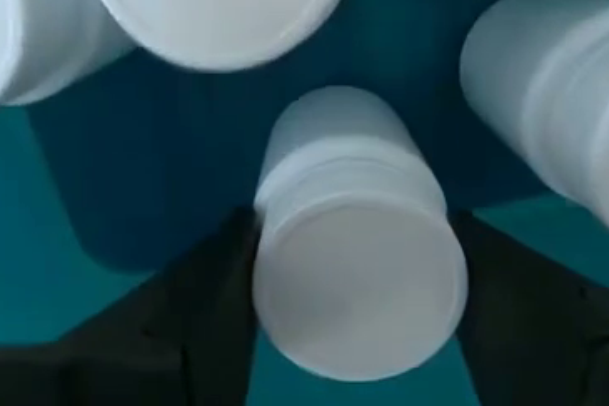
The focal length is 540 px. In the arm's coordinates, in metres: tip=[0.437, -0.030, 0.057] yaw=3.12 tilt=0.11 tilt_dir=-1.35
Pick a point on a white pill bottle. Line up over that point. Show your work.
White pill bottle: pixel (347, 249)
Going straight down, the gripper lands at: (353, 233)
Offset right in the picture ≈ -0.002 m
Offset up in the picture ≈ 0.008 m (measured parallel to the ground, though from here the point appears below the landing spot)
Picture right, in the arm's axes = (cos(yaw), sin(yaw)) = (cos(3.12), sin(3.12)) = (-1.000, 0.022)
Picture up, in the arm's axes = (-sin(yaw), cos(yaw)) = (-0.022, -1.000)
Move = offset right × picture right + offset up × picture up = -0.002 × (-1.000, 0.022) + 0.008 × (-0.022, -1.000) = (0.002, -0.008) m
Goal = tip + move = (0.437, -0.030) + (0.002, -0.008) = (0.439, -0.038) m
Length of the move = √(0.002² + (-0.008)²) = 0.008 m
Lined up to begin with (within 0.02 m)? 0.008 < 0.02, so yes
